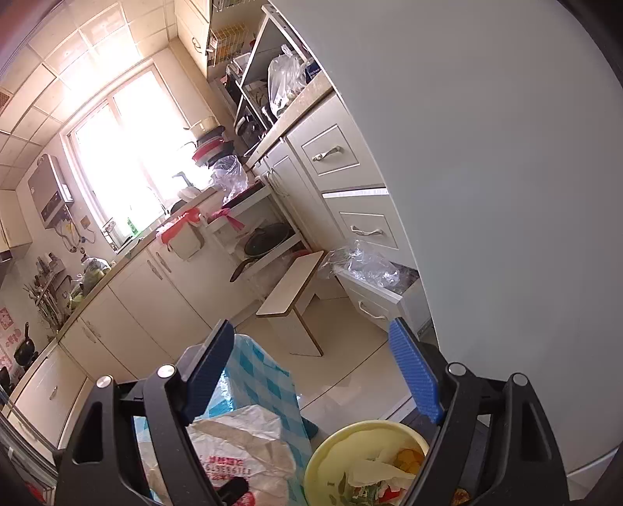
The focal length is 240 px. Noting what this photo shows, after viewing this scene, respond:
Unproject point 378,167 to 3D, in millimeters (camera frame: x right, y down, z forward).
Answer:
(65, -91, 213)

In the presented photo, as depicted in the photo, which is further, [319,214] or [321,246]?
[321,246]

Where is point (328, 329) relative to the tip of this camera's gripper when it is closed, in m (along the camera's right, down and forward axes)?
(0.069, 0.258, 0.878)

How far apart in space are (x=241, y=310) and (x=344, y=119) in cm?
124.9

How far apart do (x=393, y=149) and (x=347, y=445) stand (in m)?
0.478

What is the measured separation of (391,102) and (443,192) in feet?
0.279

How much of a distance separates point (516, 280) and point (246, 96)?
4.493ft

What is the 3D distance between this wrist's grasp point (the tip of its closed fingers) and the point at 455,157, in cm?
15.4

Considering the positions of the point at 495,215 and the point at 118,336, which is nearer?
the point at 495,215

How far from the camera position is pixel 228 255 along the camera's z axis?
1279mm

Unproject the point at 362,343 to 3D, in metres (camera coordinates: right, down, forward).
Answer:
(0.187, 0.306, 0.839)

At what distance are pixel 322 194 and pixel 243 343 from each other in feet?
1.635

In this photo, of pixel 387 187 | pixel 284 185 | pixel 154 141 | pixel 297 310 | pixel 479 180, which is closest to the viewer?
pixel 479 180

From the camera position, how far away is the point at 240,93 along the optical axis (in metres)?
1.088

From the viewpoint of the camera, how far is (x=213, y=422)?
16.4 centimetres

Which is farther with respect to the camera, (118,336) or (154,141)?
(154,141)

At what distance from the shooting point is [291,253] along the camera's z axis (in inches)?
46.95

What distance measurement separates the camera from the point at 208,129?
4.433ft

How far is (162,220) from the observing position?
4.928ft

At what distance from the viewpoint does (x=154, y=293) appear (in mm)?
1170

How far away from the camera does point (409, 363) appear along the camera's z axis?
0.086 m

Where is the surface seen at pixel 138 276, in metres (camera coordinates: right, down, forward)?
(-0.998, 0.087, 1.113)

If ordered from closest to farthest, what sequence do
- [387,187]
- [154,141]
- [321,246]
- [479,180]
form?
[479,180] < [387,187] < [321,246] < [154,141]

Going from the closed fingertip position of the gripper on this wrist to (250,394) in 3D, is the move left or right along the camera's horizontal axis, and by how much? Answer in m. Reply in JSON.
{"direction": "left", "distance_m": 0.121}

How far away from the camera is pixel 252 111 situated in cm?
109.9

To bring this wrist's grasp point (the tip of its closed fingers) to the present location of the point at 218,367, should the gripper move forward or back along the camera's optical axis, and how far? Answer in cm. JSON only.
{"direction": "back", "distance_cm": 4.3}

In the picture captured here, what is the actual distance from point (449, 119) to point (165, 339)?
5.310ft
